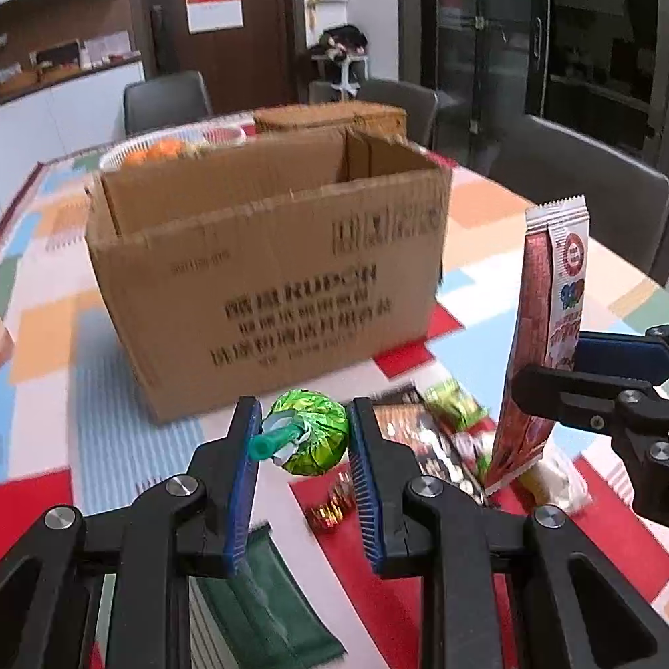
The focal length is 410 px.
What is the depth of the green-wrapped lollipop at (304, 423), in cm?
11.7
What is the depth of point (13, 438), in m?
0.268
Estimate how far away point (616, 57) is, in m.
1.922
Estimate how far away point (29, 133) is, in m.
1.525
